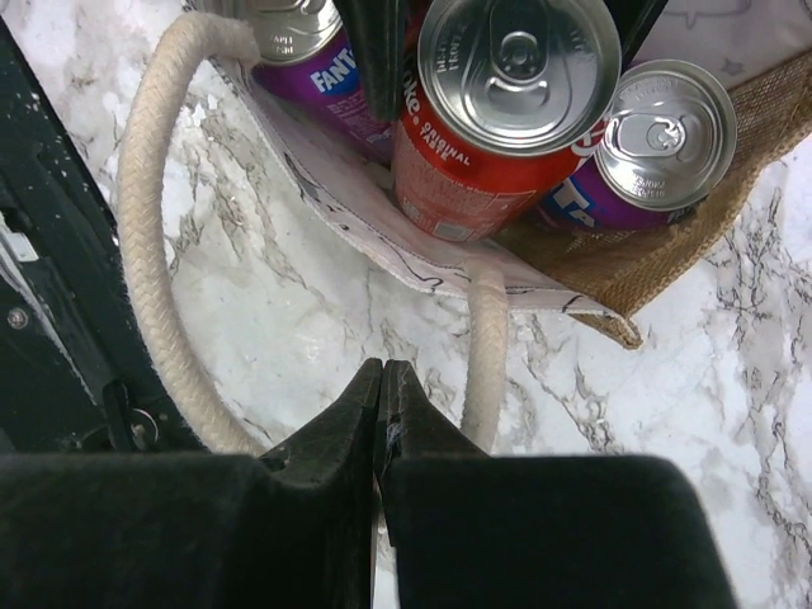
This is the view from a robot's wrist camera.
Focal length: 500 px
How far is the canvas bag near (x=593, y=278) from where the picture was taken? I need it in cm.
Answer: 19.3 cm
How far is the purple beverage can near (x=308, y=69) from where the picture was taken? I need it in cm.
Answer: 16.7 cm
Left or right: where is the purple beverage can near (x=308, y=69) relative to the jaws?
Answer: left
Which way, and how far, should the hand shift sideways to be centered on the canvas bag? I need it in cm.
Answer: 7.9 cm right
